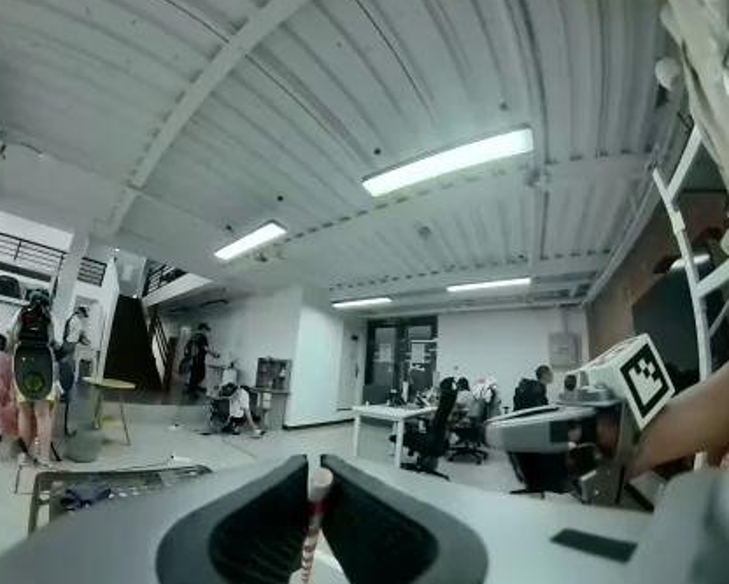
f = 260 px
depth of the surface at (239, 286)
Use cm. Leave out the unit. 477.5
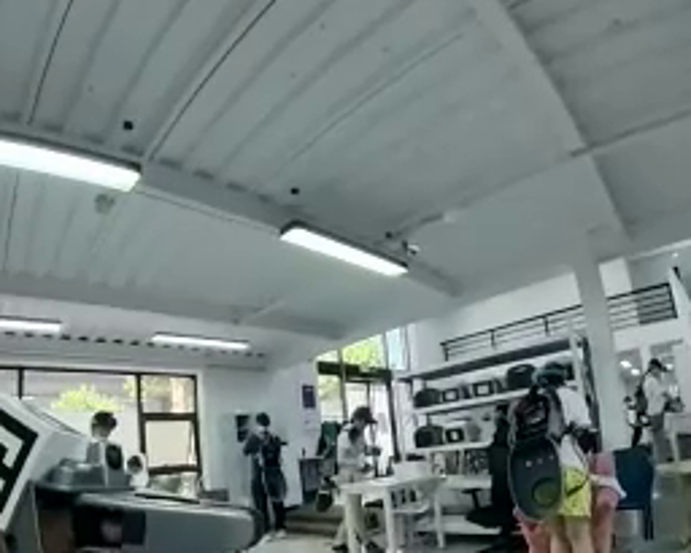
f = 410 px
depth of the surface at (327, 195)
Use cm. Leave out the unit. 304.7
